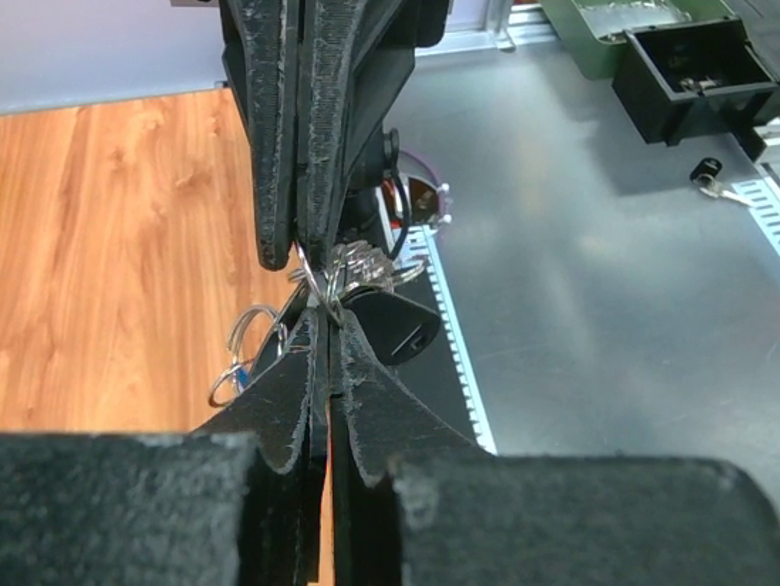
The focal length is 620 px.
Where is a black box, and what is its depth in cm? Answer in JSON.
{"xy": [684, 94], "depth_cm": 63.9}
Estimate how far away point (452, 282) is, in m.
0.604
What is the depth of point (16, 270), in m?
0.629
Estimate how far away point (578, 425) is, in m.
0.516
